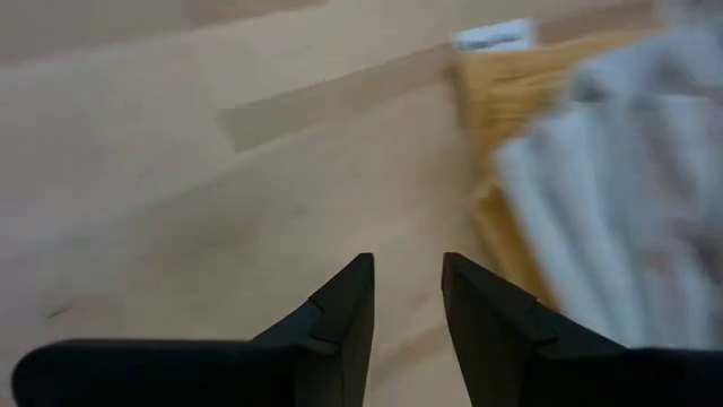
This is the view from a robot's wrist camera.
In this picture, how far from the camera is the surface at <699, 356>, in centimetres? -> ~3.4 centimetres.
What's the as-the-crow-flies distance from the surface at <557, 34> to the surface at <238, 167>, in centimetres? -> ~19.5 centimetres.
What is the direct line distance between the surface at <516, 382> and the surface at <37, 189>, in centimetres? -> ~13.0 centimetres.
